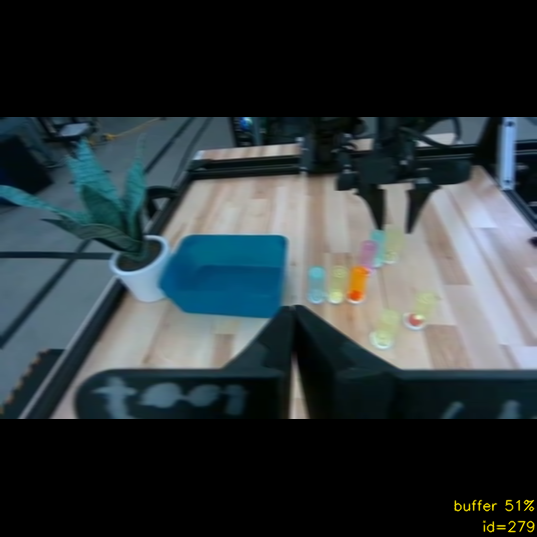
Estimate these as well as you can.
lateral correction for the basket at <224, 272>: Left: 9.4 cm.
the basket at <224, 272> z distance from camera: 49.1 cm.
